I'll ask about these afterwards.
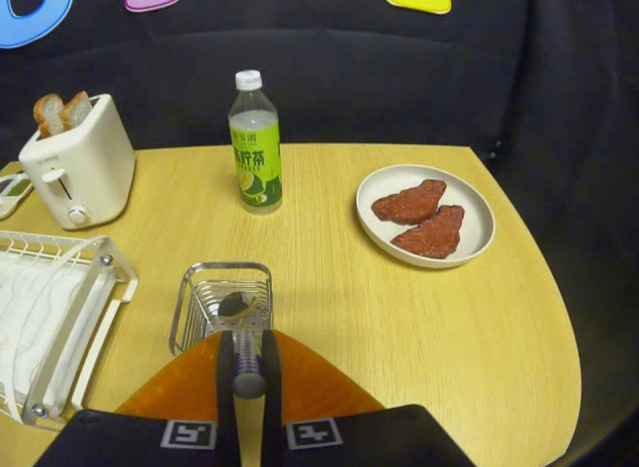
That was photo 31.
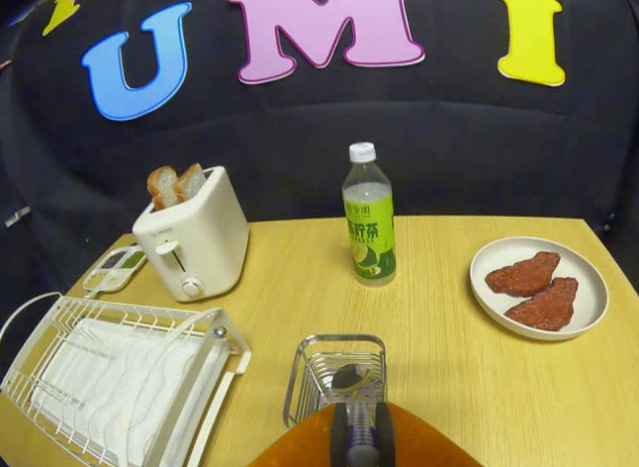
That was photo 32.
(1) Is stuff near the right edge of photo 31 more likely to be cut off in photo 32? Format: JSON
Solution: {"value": "yes"}
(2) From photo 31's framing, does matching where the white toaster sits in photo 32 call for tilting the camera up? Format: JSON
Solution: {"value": "yes"}
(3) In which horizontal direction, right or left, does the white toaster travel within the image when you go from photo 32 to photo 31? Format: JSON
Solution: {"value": "left"}
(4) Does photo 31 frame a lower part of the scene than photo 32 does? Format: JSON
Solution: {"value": "yes"}
